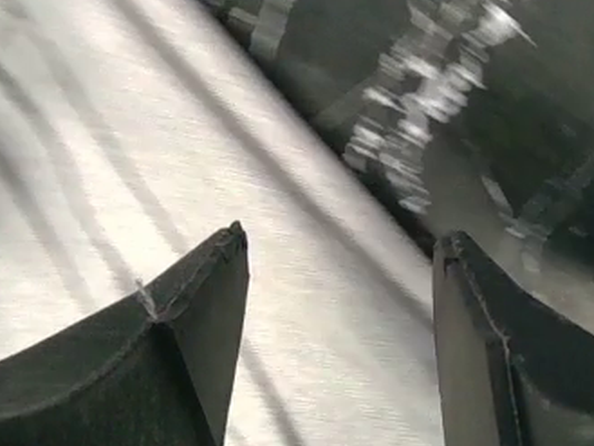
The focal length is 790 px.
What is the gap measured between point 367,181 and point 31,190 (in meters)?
0.142

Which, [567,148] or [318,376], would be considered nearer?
[567,148]

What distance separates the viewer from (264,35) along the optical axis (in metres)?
0.219

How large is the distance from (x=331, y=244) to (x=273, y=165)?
2.8 cm

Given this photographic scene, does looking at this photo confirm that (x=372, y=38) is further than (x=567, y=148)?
Yes

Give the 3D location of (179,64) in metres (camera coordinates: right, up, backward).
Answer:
(-0.035, 0.048, -0.238)

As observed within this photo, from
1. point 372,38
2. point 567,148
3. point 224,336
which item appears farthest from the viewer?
point 372,38

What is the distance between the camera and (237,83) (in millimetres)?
226

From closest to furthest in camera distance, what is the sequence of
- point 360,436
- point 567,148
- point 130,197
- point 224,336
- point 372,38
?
1. point 224,336
2. point 567,148
3. point 372,38
4. point 360,436
5. point 130,197

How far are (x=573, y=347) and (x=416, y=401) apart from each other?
5.27 inches

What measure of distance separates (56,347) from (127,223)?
0.177 metres

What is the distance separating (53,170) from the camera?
0.932ft

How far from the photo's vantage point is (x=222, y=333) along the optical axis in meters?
0.127

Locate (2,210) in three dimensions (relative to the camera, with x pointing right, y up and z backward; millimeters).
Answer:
(-110, 6, -306)

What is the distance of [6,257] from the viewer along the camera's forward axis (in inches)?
12.19

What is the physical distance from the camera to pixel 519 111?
18.1cm

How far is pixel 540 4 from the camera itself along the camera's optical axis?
17.3 centimetres

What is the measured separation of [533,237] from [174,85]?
118 mm

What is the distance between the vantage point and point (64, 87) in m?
0.271

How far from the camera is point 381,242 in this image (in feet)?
0.693

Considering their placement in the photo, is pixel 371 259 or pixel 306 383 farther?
pixel 306 383

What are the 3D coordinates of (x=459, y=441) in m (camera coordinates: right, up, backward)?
(0.022, -0.030, -0.108)

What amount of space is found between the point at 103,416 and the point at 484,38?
139mm
